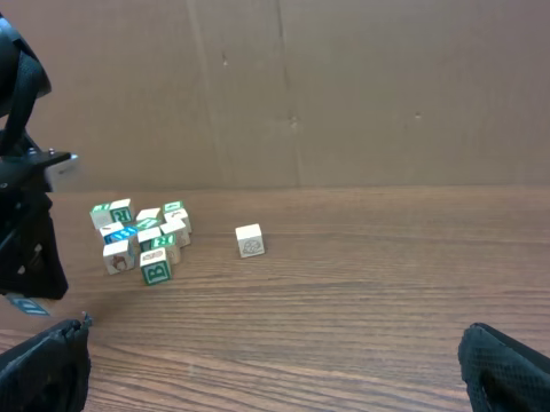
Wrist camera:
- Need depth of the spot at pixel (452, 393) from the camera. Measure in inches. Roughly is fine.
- about 11 inches
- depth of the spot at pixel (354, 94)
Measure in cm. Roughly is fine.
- about 56 centimeters
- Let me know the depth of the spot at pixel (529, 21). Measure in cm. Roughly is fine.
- about 46 centimeters
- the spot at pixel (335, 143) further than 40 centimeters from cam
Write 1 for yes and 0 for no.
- 1
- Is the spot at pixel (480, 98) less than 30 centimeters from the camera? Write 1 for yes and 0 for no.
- 0
